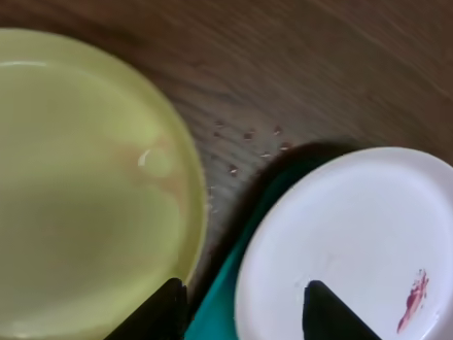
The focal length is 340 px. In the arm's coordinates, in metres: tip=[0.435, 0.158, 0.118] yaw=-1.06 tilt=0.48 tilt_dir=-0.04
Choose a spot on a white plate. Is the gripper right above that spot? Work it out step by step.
White plate: pixel (367, 238)
Where the gripper would land: (194, 219)
Error right in the image ≈ 0.117 m
Error up in the image ≈ -0.015 m
Image right, in the arm's axes = (cos(yaw), sin(yaw)) = (cos(-1.06), sin(-1.06)) = (0.489, -0.872)
Image up, in the arm's axes = (-sin(yaw), cos(yaw)) = (0.872, 0.489)
Move = error right · image right + error up · image up = 0.117 · (0.489, -0.872) + (-0.015) · (0.872, 0.489) = (0.044, -0.109) m
New position = tip + move = (0.435, 0.158) + (0.044, -0.109) = (0.479, 0.049) m
Length of the move = √(0.044² + (-0.109)²) = 0.118 m
Lined up (within 0.02 m)? 0.118 ≥ 0.02, so no
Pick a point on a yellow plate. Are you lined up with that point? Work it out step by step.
Yellow plate: pixel (28, 187)
Where the gripper would land: (194, 219)
Error right in the image ≈ -0.093 m
Error up in the image ≈ 0.021 m
Image right, in the arm's axes = (cos(yaw), sin(yaw)) = (cos(-1.06), sin(-1.06)) = (0.489, -0.872)
Image up, in the arm's axes = (-sin(yaw), cos(yaw)) = (0.872, 0.489)
Move = error right · image right + error up · image up = -0.093 · (0.489, -0.872) + 0.021 · (0.872, 0.489) = (-0.027, 0.091) m
New position = tip + move = (0.435, 0.158) + (-0.027, 0.091) = (0.408, 0.249) m
Length of the move = √((-0.027)² + 0.091²) = 0.095 m
Lined up (within 0.02 m)? 0.095 ≥ 0.02, so no
